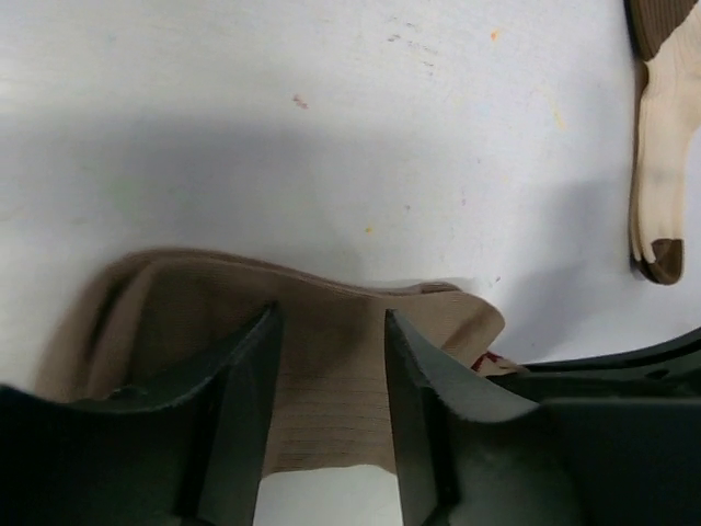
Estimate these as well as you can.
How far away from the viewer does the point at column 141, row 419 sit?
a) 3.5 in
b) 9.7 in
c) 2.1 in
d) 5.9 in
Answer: c
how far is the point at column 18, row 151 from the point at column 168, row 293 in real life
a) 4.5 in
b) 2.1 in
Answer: b
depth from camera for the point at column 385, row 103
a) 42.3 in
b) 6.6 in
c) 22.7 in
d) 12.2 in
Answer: b
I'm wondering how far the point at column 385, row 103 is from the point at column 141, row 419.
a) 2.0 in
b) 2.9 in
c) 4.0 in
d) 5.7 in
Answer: d
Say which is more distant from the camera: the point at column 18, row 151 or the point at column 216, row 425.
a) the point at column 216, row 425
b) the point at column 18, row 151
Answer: b
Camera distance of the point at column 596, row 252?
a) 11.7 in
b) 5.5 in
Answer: a
